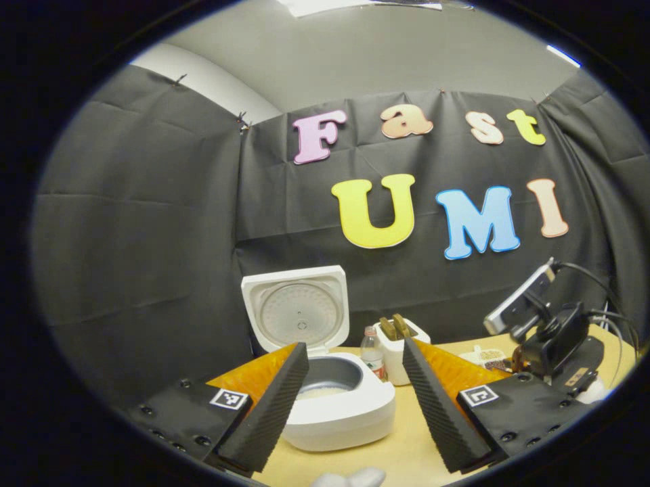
What is the distance between the surface at (x=349, y=141) and the surface at (x=185, y=199), measured point to point? Answer: 84.2 centimeters
In this picture, how far from the camera is the surface at (x=349, y=141)? Answer: 96.8 centimeters
Depth estimate for the surface at (x=200, y=124), please. Answer: 85.0 centimeters
Which sits further from the lens, the surface at (x=185, y=199) or the surface at (x=234, y=159)? Answer: the surface at (x=234, y=159)
What's the range from the camera to the surface at (x=359, y=179)? Answer: 93.9 centimeters
Depth to the surface at (x=233, y=203), please. Answer: 110.1 centimeters
How much distance separates the camera from the surface at (x=230, y=321)? Answer: 92.6 centimeters
